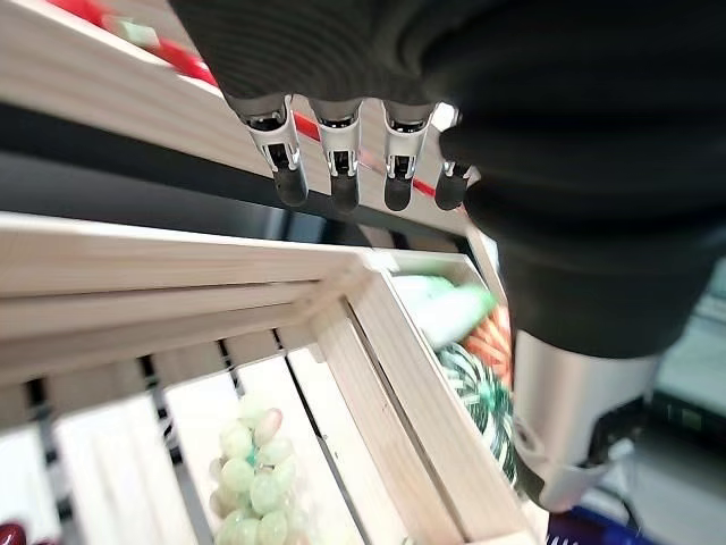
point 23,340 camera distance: 0.19 m
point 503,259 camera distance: 0.06 m
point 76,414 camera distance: 0.24 m
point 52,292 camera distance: 0.18 m
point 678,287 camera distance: 0.05 m
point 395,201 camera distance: 0.19 m
